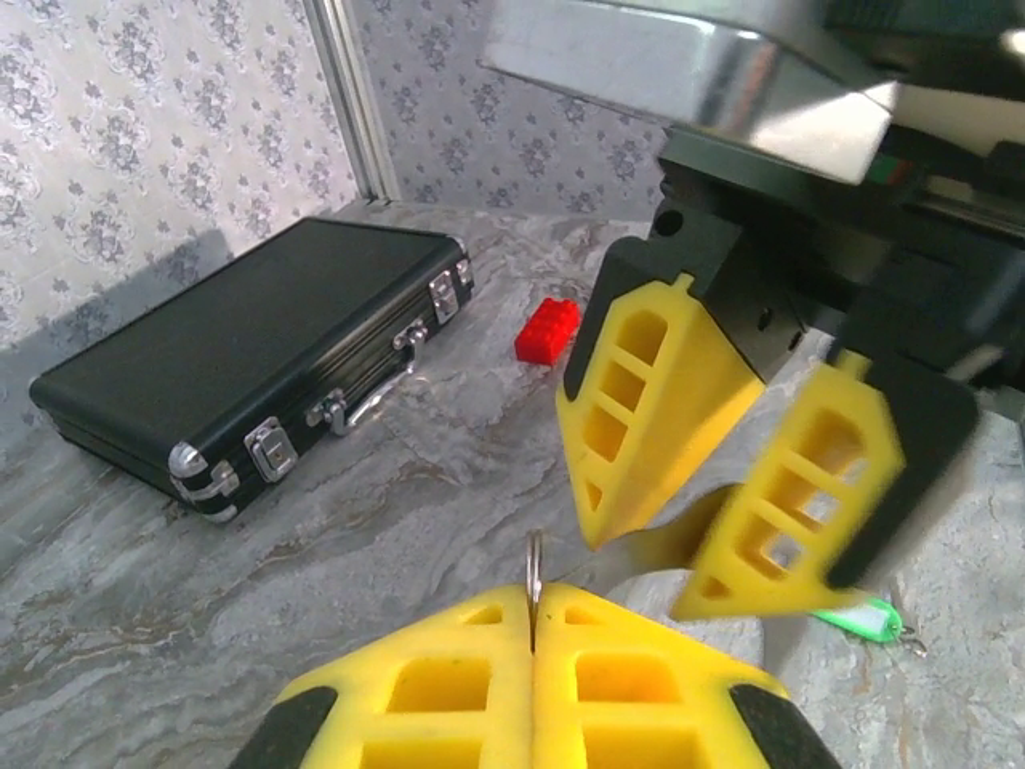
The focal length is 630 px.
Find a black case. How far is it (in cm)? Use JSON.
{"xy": [209, 396], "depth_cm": 40.9}
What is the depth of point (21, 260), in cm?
52.0
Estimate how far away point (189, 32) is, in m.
0.621
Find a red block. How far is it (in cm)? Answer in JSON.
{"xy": [550, 329], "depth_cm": 50.0}
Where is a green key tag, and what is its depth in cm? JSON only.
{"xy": [873, 620], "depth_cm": 30.2}
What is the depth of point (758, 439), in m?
0.410
